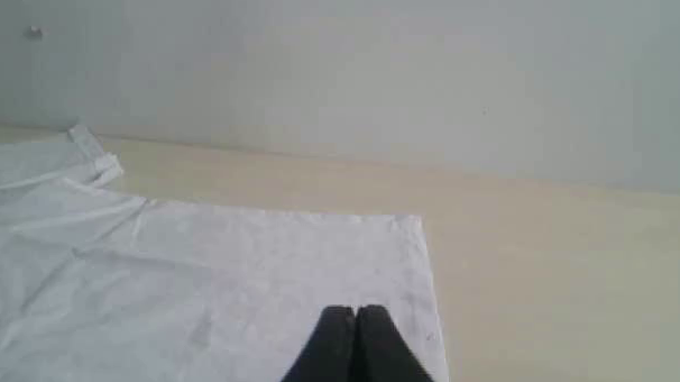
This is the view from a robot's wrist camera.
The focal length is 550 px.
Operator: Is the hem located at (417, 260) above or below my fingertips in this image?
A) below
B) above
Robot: B
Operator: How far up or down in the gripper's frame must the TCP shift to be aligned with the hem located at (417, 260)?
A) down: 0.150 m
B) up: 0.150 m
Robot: A
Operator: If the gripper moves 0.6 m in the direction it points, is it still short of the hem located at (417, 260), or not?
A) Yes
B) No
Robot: B
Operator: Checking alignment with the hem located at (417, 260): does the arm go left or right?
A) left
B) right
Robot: B
